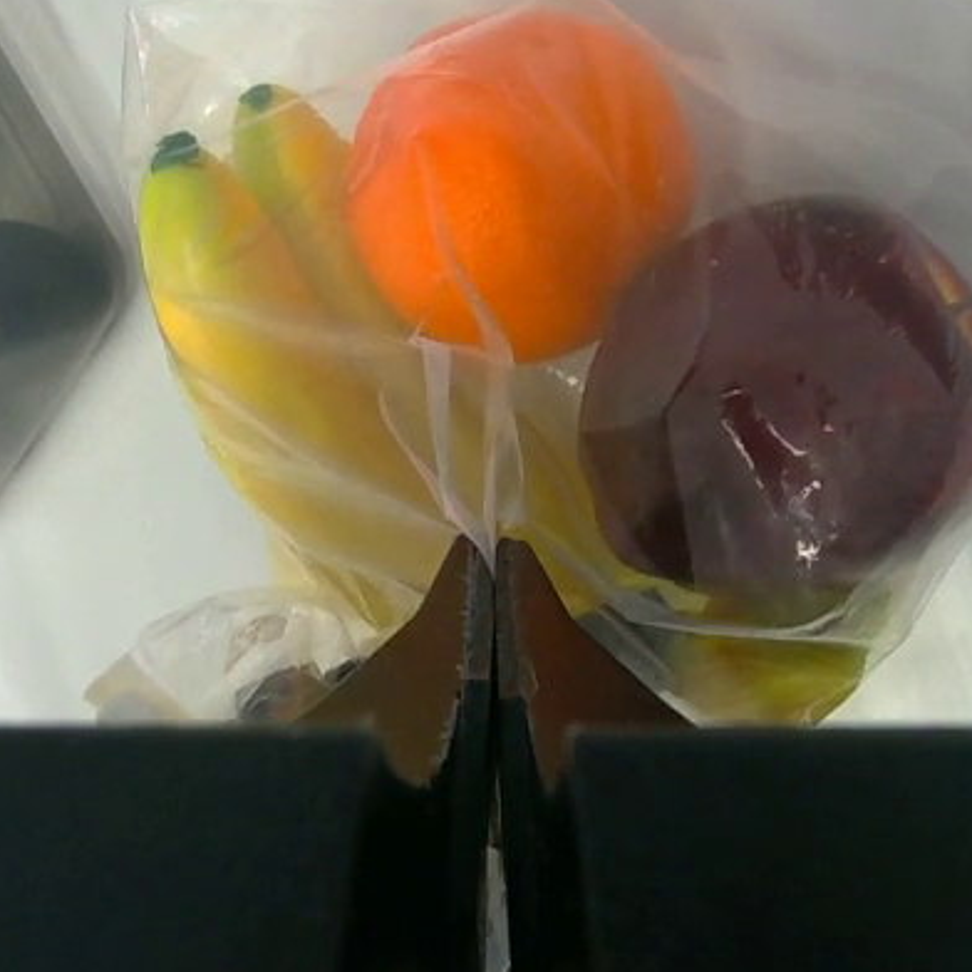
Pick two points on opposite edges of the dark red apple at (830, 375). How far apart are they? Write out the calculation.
Real size ≈ 7.7 cm
Endpoints: (595, 509), (968, 298)
Size in pixels = √((968 - 595)² + (509 - 298)²) = 429 px
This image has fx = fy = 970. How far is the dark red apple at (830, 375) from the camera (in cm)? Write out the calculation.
Distance from the camera = focal length · real size / size in pixels = 970 · 7.7 / 429 = 17.4 cm
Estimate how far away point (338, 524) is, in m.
0.179
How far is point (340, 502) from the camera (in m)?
0.178
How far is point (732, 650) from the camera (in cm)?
17.6
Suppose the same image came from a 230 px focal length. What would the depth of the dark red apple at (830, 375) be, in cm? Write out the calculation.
Distance from the camera = focal length · real size / size in pixels = 230 · 7.7 / 429 = 4.1 cm
